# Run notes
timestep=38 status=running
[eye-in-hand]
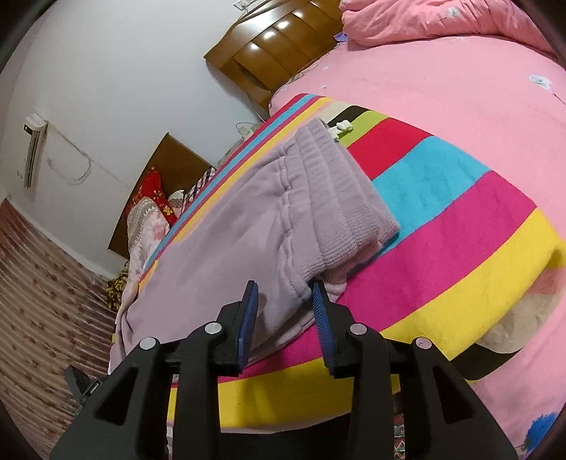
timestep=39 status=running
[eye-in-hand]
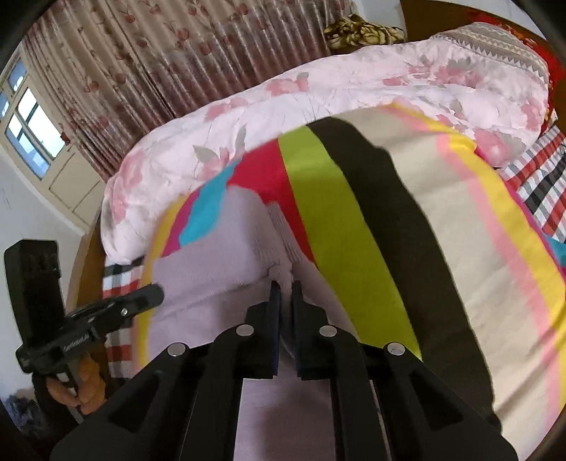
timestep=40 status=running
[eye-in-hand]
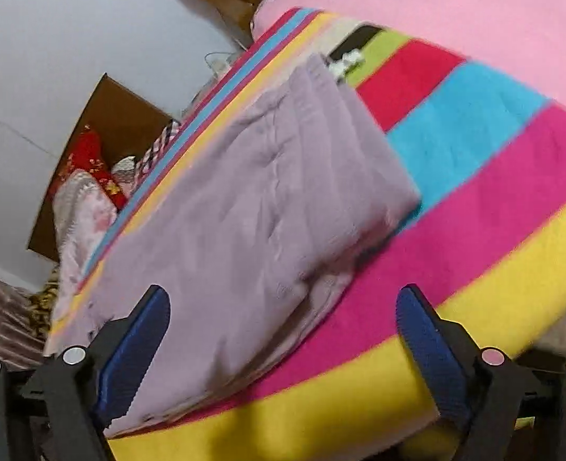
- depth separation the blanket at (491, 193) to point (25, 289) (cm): 199.5
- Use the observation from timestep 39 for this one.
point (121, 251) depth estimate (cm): 47.5
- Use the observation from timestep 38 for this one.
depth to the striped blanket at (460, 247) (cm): 9.4
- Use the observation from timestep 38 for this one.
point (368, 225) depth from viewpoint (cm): 12.3
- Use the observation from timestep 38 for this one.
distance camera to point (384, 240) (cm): 12.6
